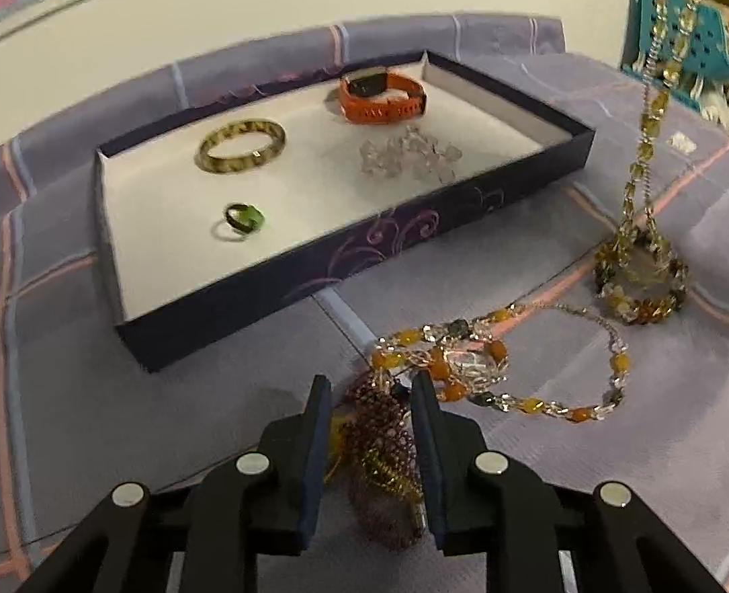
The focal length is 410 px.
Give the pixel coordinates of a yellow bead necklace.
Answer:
(646, 117)

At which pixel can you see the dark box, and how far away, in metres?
[367, 251], 0.184 metres

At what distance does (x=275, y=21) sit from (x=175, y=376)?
1.166 ft

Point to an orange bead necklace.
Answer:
(502,366)

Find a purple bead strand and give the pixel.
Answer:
(377, 446)

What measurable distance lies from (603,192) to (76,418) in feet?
1.051

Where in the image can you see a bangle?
(241,145)

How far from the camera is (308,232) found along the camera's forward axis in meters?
0.209

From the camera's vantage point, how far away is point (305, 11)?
344 millimetres

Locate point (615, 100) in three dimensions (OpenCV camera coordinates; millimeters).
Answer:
(274, -212, 351)

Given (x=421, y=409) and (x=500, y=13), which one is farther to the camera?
(x=500, y=13)

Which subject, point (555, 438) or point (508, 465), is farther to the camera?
point (555, 438)

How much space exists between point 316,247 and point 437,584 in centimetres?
13.1

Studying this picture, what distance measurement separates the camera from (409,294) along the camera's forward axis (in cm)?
18.2

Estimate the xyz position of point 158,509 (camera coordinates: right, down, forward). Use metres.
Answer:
(-0.041, 0.043, 0.067)

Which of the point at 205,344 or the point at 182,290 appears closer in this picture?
the point at 205,344

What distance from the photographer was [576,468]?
126 millimetres

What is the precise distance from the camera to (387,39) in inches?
15.39

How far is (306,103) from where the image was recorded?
30.5cm

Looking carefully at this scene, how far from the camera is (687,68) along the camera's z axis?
1.902 ft

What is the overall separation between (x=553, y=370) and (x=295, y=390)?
103 mm

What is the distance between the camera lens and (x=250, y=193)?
232 mm
